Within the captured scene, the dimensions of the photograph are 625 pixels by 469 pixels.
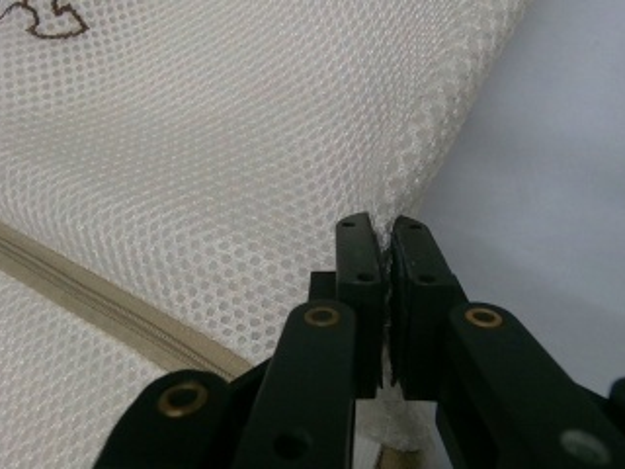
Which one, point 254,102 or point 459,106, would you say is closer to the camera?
point 459,106

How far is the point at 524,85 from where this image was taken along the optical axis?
138mm

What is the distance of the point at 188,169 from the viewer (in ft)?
0.514

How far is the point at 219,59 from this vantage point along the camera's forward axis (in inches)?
6.75

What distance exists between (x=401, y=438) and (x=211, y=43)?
0.522 ft

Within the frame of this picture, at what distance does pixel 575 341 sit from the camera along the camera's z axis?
0.371 feet

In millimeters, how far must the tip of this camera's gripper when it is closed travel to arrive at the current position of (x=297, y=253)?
24

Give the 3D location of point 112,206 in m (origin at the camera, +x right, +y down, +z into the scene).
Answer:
(-0.070, -0.010, 0.155)

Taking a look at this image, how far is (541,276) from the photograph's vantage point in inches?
4.72

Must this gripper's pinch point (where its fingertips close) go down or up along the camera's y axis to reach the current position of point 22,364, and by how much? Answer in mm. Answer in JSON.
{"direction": "down", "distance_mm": 37}

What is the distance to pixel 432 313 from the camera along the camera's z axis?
0.240 feet

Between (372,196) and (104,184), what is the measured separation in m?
0.108

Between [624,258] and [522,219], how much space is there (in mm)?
30

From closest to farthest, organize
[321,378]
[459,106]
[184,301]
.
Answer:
[321,378] < [459,106] < [184,301]

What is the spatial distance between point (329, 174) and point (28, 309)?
0.389 ft

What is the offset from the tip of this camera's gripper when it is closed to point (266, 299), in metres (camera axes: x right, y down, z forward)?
(-0.029, 0.011, 0.006)

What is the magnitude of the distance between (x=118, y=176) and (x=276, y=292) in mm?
87

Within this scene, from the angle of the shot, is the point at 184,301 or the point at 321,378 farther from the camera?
the point at 184,301

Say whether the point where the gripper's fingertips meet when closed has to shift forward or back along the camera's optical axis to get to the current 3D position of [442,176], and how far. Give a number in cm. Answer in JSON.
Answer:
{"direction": "forward", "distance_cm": 2.4}

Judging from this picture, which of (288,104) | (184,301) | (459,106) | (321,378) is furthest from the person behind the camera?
(288,104)

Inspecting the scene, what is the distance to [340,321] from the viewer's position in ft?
0.226

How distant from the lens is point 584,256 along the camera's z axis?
119 mm

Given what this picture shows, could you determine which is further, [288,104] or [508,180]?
[288,104]

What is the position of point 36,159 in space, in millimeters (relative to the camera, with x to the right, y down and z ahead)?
(-110, -30, 176)

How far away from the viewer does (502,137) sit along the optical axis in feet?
0.440

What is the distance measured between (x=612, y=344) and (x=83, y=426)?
153 mm

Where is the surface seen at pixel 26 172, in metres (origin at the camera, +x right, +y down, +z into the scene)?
(-0.113, -0.024, 0.175)
